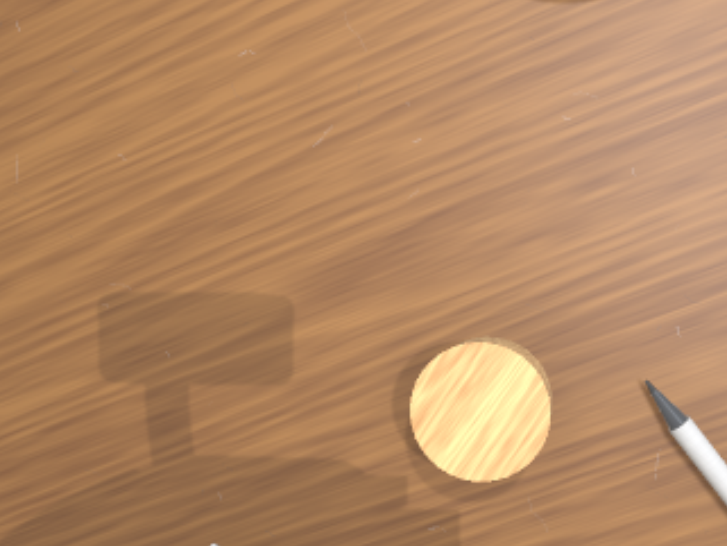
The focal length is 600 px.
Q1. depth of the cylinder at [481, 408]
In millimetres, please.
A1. Roughly 222 millimetres.

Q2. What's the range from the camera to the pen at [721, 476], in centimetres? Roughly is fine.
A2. Approximately 21 centimetres.

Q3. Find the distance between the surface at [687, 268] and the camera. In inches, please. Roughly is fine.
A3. 9 inches from the camera.

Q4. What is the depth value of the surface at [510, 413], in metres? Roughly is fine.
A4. The depth is 0.22 metres.

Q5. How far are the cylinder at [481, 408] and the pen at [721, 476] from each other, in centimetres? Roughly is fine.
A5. Estimated: 10 centimetres.

